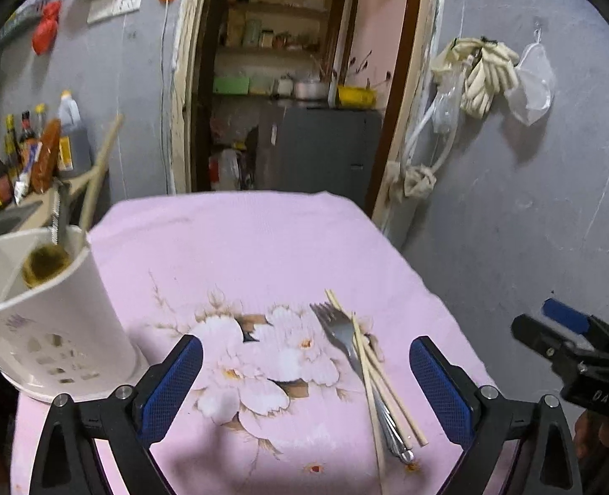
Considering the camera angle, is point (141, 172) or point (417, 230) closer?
point (141, 172)

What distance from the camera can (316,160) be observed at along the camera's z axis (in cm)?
114.0

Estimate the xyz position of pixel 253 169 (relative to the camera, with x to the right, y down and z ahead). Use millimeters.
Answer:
(-326, -509, 1604)

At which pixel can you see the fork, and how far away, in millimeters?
(355,365), 205 millimeters

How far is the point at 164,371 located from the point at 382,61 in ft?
4.906

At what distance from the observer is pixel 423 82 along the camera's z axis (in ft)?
2.153

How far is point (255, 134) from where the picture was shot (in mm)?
1517

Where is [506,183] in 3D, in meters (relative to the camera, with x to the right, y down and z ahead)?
(0.542, -0.183, 0.524)

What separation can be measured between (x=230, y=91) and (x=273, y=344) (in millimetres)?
1786

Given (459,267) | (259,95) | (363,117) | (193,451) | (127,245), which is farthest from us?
(259,95)

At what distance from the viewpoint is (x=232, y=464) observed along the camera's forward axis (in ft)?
0.395

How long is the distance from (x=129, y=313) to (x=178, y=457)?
0.482ft

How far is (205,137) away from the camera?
1.357 metres

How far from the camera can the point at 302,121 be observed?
1.008m

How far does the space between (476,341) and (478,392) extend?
767mm

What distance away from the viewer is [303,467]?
0.126 meters

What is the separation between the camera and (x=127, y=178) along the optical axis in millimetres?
616

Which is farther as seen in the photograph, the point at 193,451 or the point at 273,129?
the point at 273,129
